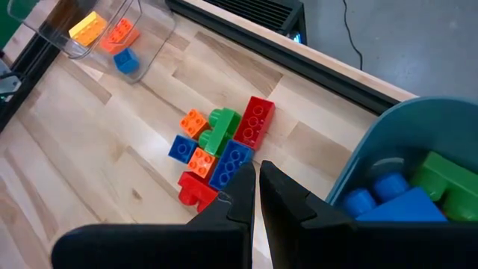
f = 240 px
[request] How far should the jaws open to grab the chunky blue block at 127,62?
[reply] About 37mm across.
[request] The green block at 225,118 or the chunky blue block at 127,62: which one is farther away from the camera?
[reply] The chunky blue block, by depth.
